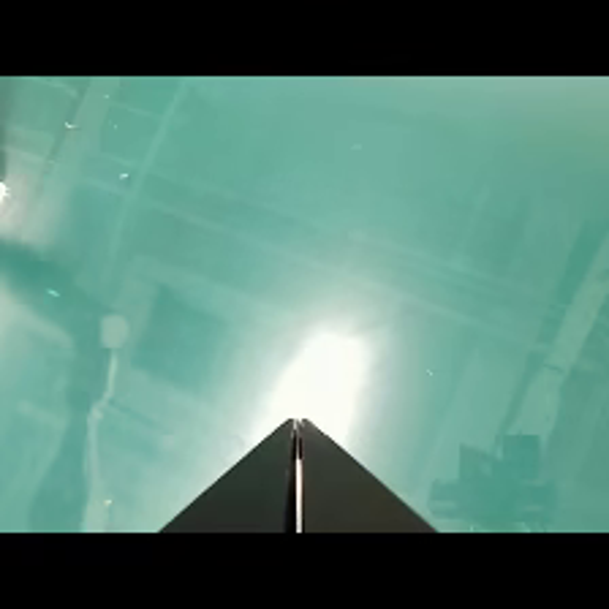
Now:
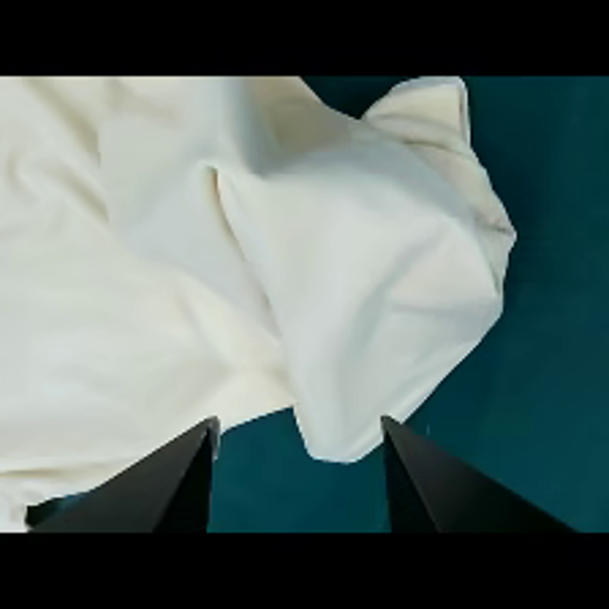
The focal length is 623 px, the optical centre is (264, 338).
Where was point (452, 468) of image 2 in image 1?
on the gripper
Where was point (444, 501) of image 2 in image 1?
on the gripper
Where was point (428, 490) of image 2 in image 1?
on the gripper
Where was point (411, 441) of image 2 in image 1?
on the gripper
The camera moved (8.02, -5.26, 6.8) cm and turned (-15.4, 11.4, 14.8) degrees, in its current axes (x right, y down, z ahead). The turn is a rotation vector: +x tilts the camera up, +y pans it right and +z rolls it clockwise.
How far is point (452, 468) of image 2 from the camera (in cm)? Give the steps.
In image 1: it moves with the camera, so can't triangulate
Depth ≈ 12.9 cm
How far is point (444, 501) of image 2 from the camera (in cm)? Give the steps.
In image 1: it moves with the camera, so can't triangulate
Depth ≈ 11.7 cm
